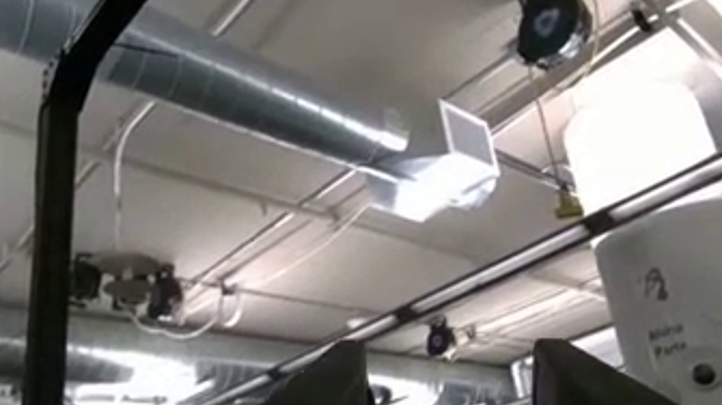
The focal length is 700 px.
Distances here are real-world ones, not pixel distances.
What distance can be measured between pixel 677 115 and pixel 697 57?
8.76 inches

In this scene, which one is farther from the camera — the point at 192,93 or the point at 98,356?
the point at 98,356

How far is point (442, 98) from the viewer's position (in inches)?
105.43

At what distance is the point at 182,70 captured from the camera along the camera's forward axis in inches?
75.43

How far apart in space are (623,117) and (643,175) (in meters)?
0.28

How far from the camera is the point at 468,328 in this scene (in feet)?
14.97

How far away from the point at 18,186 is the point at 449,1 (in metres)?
1.82

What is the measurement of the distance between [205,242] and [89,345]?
0.83 m

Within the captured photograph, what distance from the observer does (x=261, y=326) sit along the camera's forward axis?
4228 millimetres

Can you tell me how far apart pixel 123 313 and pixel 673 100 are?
110.01 inches

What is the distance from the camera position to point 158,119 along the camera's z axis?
2634mm

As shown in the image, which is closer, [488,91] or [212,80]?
[212,80]

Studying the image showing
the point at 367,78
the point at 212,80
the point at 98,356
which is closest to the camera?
the point at 212,80

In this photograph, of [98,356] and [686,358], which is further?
[98,356]

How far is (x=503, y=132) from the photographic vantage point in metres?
2.91

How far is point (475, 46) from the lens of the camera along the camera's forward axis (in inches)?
97.26

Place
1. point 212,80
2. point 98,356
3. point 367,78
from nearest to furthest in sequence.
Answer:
point 212,80 < point 367,78 < point 98,356

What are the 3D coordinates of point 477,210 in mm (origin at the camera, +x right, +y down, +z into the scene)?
(575, 40, 3423)

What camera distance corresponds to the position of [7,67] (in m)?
2.34

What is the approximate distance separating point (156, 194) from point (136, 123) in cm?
47.1

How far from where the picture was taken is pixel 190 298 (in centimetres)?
376.1

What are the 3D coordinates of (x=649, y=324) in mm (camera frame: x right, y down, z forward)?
(1050, 442, 2462)

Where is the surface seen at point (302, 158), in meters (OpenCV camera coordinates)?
(-0.236, -0.178, 2.915)
